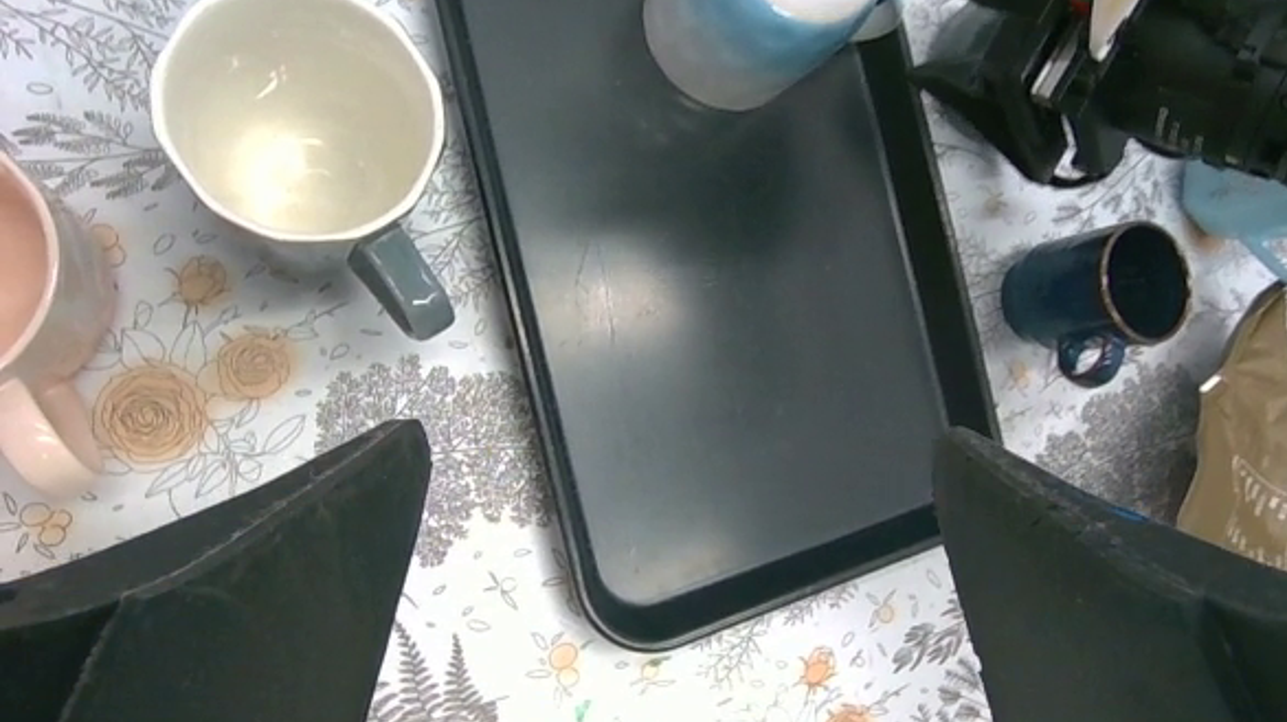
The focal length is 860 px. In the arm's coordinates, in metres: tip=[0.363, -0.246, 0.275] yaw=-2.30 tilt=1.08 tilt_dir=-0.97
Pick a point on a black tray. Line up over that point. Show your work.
Black tray: pixel (739, 303)
Spot straight below the gripper: (448, 457)
Offset right in the image ≈ 0.138 m
Offset up in the image ≈ 0.078 m
Image right, in the arm's axes = (cos(yaw), sin(yaw)) = (cos(-2.30), sin(-2.30)) = (-0.666, -0.746)
Image up, in the arm's axes = (-sin(yaw), cos(yaw)) = (0.746, -0.666)
Move = offset right * image right + offset up * image up = 0.138 * (-0.666, -0.746) + 0.078 * (0.746, -0.666) = (-0.034, -0.155) m
New position = tip + move = (0.363, -0.246) + (-0.034, -0.155) = (0.329, -0.401) m
Length of the move = sqrt((-0.034)^2 + (-0.155)^2) = 0.159 m
Lined up before moving (within 0.02 m)? 0.159 >= 0.02, so no
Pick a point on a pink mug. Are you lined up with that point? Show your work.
Pink mug: pixel (56, 275)
Spot straight below the gripper: (448, 457)
Offset right in the image ≈ -0.130 m
Offset up in the image ≈ 0.051 m
Image right, in the arm's axes = (cos(yaw), sin(yaw)) = (cos(-2.30), sin(-2.30)) = (-0.666, -0.746)
Image up, in the arm's axes = (-sin(yaw), cos(yaw)) = (0.746, -0.666)
Move = offset right * image right + offset up * image up = -0.130 * (-0.666, -0.746) + 0.051 * (0.746, -0.666) = (0.125, 0.063) m
New position = tip + move = (0.363, -0.246) + (0.125, 0.063) = (0.488, -0.183) m
Length of the move = sqrt(0.125^2 + 0.063^2) = 0.140 m
Lined up (within 0.02 m)? 0.140 >= 0.02, so no
